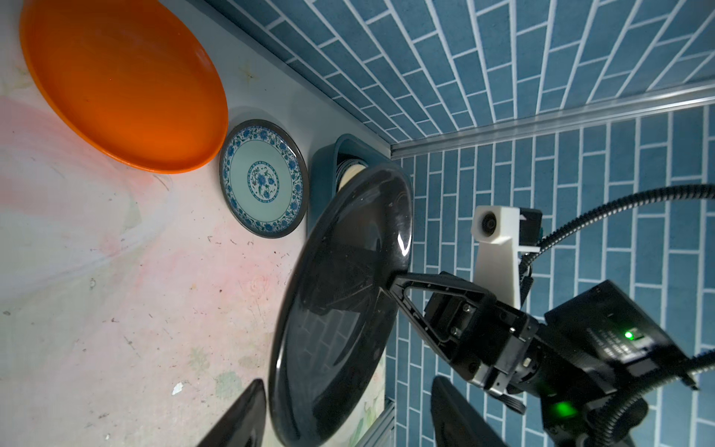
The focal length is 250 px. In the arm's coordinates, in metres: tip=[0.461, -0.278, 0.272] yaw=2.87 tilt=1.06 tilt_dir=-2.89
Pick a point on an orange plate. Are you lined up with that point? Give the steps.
Orange plate: pixel (125, 75)
Going straight down, the gripper lands at: (113, 302)
Gap right in the picture ≈ 0.007 m
Gap up in the picture ≈ 0.194 m
Picture right, in the arm's axes = (cos(yaw), sin(yaw)) = (cos(2.87), sin(2.87)) = (-0.963, 0.268)
Picture up, in the arm's axes = (-sin(yaw), cos(yaw)) = (-0.268, -0.963)
Move = gap right * picture right + gap up * picture up = 0.007 * (-0.963, 0.268) + 0.194 * (-0.268, -0.963) = (-0.059, -0.185) m
New position = tip + move = (0.461, -0.278) + (-0.059, -0.185) = (0.402, -0.463) m
Length of the move = sqrt((-0.059)^2 + (-0.185)^2) = 0.194 m
Lined up (within 0.02 m)? 0.194 >= 0.02, so no
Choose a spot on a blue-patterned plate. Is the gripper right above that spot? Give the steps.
Blue-patterned plate: pixel (264, 173)
Going straight down, the gripper lands at: (113, 302)
Gap right in the picture ≈ 0.161 m
Gap up in the picture ≈ 0.142 m
Picture right, in the arm's axes = (cos(yaw), sin(yaw)) = (cos(2.87), sin(2.87)) = (-0.963, 0.268)
Picture up, in the arm's axes = (-sin(yaw), cos(yaw)) = (-0.268, -0.963)
Move = gap right * picture right + gap up * picture up = 0.161 * (-0.963, 0.268) + 0.142 * (-0.268, -0.963) = (-0.193, -0.094) m
New position = tip + move = (0.461, -0.278) + (-0.193, -0.094) = (0.268, -0.372) m
Length of the move = sqrt((-0.193)^2 + (-0.094)^2) = 0.215 m
Lined up (within 0.02 m)? 0.215 >= 0.02, so no
